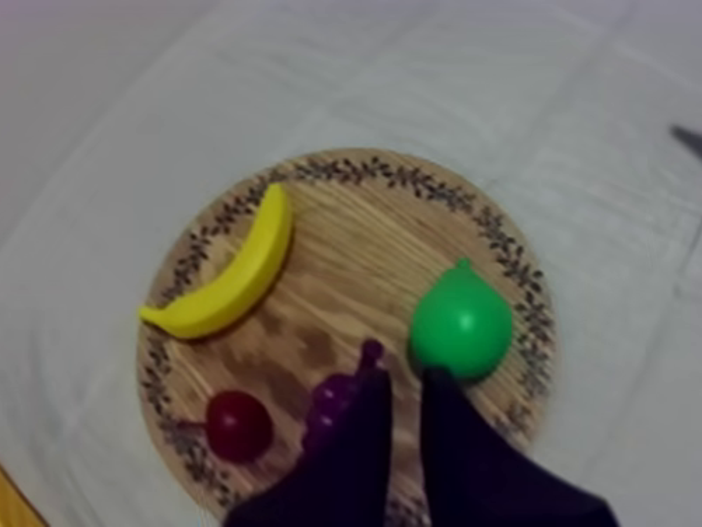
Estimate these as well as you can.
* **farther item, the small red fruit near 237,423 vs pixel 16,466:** pixel 16,466
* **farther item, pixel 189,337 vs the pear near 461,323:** pixel 189,337
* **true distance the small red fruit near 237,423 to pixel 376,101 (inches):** 12.7
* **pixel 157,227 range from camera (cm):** 48.6
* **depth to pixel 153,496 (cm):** 38.3
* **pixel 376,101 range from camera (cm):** 50.7
